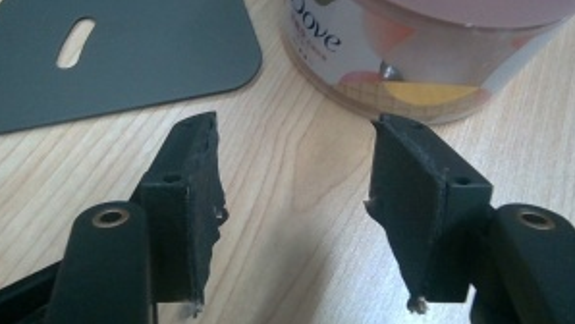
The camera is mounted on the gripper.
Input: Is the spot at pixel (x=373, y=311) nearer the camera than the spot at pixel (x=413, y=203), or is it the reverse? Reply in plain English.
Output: The closer one is the spot at pixel (x=413, y=203).
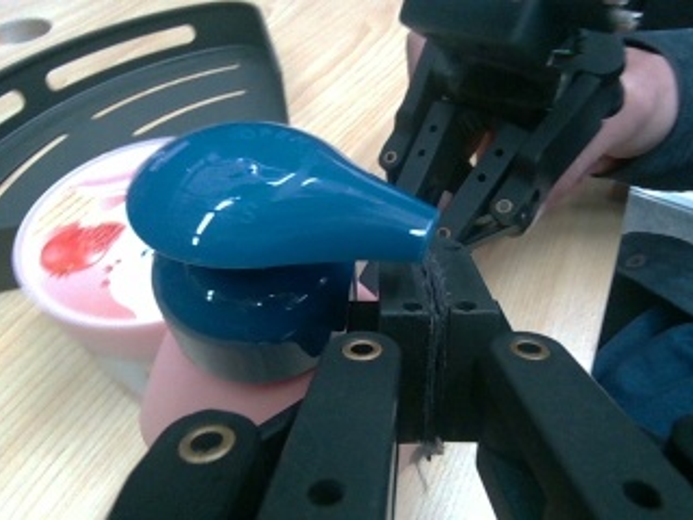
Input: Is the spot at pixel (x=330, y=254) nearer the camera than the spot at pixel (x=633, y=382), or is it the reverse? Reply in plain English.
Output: The closer one is the spot at pixel (x=330, y=254).
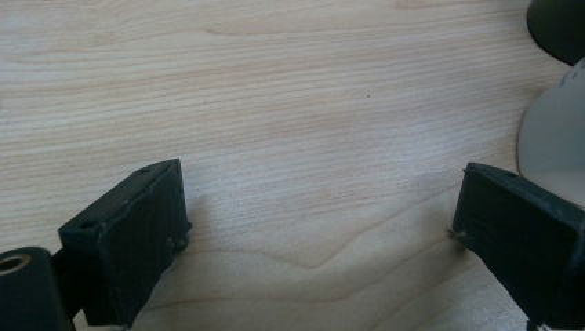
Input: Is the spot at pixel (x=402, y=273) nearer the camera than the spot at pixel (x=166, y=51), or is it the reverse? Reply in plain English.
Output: The closer one is the spot at pixel (x=402, y=273).
